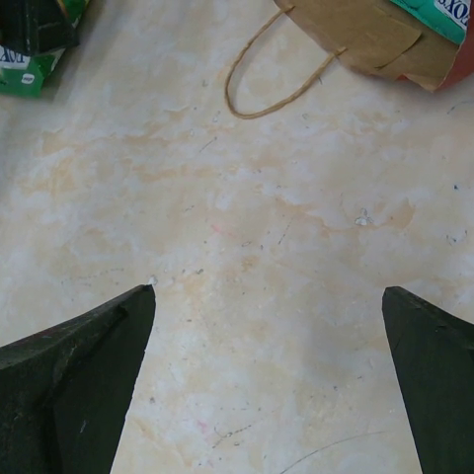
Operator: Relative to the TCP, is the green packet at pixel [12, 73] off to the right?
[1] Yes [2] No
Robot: [2] No
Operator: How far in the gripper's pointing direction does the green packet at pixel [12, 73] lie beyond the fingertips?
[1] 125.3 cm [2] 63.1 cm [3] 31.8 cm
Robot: [3] 31.8 cm
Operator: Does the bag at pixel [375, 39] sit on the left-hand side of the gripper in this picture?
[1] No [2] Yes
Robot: [1] No
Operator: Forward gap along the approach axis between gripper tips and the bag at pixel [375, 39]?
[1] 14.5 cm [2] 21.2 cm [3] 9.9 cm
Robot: [2] 21.2 cm
